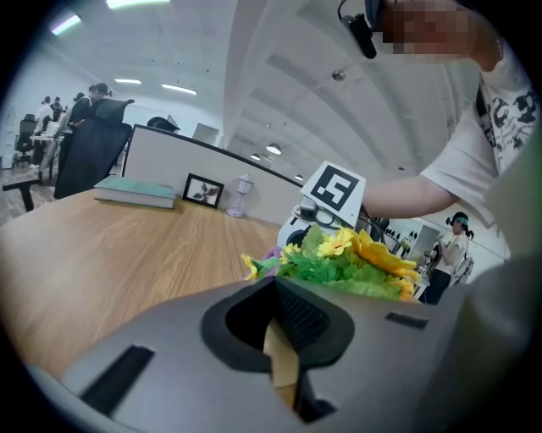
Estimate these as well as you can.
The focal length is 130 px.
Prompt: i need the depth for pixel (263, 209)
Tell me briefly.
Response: From the lens, pixel (263, 209) is about 25.4 inches away.

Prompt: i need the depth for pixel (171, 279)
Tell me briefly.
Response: From the lens, pixel (171, 279) is about 5.6 inches away.

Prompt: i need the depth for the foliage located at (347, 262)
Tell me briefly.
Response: From the lens, the foliage located at (347, 262) is about 4.2 inches away.

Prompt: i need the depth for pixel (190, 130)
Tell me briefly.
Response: From the lens, pixel (190, 130) is about 138.8 inches away.

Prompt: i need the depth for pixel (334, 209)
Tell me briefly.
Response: From the lens, pixel (334, 209) is about 6.5 inches away.

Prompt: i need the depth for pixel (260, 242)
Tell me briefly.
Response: From the lens, pixel (260, 242) is about 15.5 inches away.

